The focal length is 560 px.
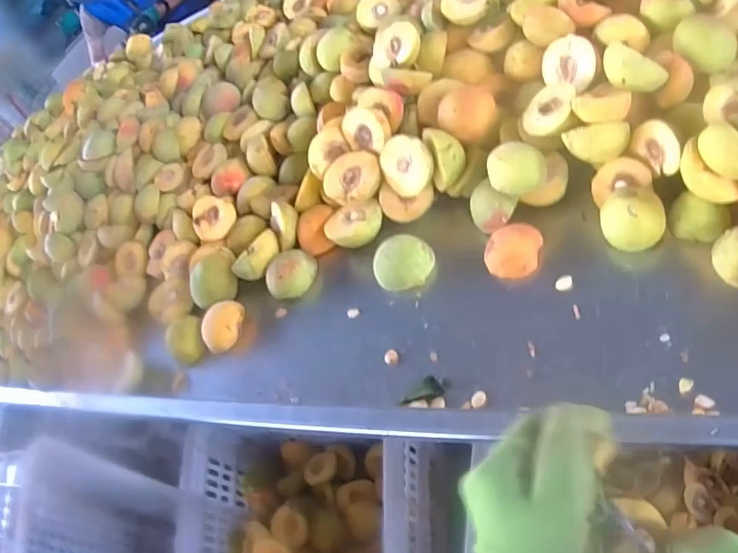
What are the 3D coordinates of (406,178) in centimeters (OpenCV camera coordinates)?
(3.5, -10.1, 57.7)

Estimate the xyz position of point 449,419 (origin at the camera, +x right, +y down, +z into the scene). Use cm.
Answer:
(5.8, 10.5, 40.2)

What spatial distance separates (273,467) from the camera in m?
0.82

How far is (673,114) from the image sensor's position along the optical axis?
1.577 ft

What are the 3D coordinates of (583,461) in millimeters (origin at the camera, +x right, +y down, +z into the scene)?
(106, 93, 255)

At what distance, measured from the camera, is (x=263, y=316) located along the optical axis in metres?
0.64

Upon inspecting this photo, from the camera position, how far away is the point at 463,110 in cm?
56.2

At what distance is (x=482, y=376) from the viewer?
1.530 ft

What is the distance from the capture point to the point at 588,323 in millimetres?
448

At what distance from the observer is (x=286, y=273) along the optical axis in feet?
2.00

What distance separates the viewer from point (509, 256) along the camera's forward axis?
511 mm

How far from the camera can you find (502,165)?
0.51m
